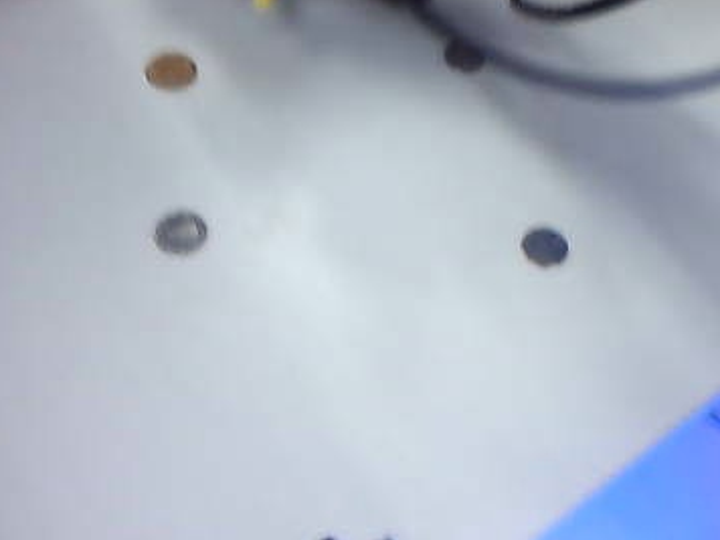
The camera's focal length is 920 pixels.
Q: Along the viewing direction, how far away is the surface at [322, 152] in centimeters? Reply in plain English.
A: Approximately 37.5 cm.
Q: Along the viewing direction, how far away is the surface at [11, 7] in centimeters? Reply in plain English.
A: Approximately 40.2 cm.
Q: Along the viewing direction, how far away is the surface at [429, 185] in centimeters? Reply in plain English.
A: Approximately 37.0 cm.
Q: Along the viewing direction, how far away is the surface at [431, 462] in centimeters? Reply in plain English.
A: Approximately 31.4 cm.
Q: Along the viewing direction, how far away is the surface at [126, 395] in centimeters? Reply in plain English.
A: Approximately 31.9 cm.
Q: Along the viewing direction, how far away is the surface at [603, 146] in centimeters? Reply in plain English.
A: Approximately 38.6 cm.
